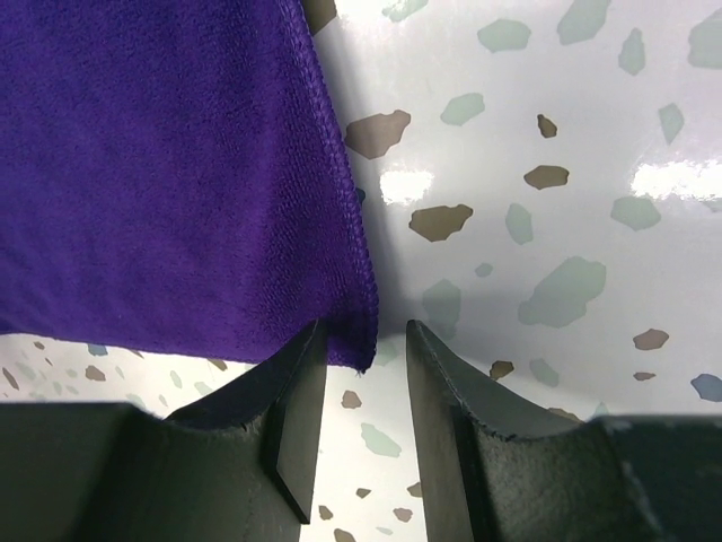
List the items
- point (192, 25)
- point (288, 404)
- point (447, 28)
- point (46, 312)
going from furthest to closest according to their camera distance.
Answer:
point (46, 312)
point (192, 25)
point (447, 28)
point (288, 404)

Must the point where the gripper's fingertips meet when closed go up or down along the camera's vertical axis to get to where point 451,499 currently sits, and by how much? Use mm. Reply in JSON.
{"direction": "down", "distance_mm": 18}

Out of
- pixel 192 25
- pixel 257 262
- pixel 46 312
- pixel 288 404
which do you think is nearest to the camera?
pixel 288 404

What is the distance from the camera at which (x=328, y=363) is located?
0.164m

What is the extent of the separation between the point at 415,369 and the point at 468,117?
2.66 inches

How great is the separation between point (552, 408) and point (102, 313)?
0.664 feet

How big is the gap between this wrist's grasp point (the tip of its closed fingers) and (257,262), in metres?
0.045

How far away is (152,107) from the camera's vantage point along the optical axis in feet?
0.477

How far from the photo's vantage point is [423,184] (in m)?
0.126

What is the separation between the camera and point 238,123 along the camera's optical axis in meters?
0.136

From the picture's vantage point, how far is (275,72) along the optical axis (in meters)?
0.122

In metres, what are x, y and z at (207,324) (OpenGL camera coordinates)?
(-0.068, -0.019, -0.185)

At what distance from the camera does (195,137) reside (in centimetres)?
14.5

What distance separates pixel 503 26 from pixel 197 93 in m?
0.091

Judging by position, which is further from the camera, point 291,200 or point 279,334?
point 279,334

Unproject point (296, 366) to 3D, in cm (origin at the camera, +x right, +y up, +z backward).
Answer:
(-1.7, -2.0, -10.0)

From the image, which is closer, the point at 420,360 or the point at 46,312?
the point at 420,360

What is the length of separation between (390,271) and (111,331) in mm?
157

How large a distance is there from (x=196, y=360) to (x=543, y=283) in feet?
0.536

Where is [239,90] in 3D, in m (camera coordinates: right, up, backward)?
(-0.038, 0.055, -0.130)

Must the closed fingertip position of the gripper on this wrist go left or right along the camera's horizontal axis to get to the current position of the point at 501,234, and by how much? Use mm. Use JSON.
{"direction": "right", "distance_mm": 38}

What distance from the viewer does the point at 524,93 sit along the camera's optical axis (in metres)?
0.106

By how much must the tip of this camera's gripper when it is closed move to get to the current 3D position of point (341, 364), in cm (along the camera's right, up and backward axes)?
(-0.9, -1.4, -1.3)

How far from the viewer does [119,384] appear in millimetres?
257

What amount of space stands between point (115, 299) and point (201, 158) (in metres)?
0.095

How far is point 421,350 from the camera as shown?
0.374ft

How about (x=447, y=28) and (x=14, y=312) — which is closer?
(x=447, y=28)
